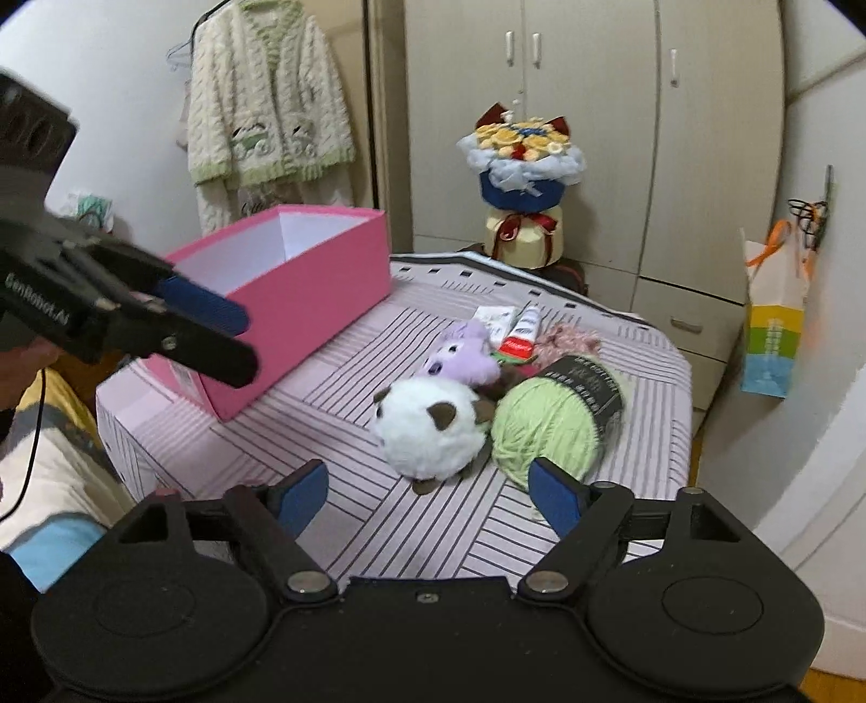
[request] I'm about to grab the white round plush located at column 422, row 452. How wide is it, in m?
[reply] 0.078 m
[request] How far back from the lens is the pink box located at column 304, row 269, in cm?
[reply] 37.7 cm
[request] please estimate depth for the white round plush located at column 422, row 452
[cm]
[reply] 26.3 cm
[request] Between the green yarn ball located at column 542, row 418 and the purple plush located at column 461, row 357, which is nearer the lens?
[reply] the green yarn ball
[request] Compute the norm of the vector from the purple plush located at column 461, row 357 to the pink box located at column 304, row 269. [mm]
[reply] 180 mm
